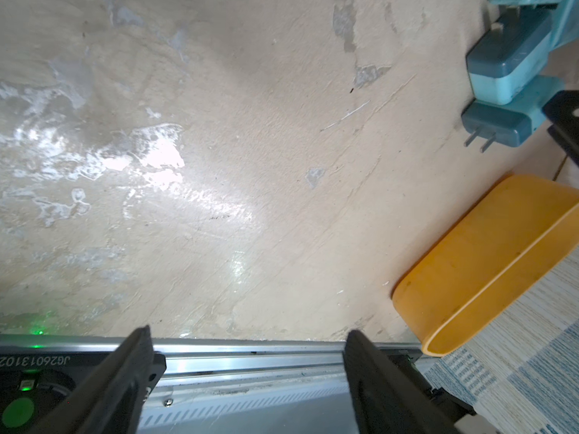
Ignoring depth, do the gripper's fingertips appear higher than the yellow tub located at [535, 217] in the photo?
No.
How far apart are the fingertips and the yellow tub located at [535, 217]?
About 0.347 meters.
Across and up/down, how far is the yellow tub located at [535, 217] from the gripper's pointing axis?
0.298 meters to the right, 0.051 meters down.
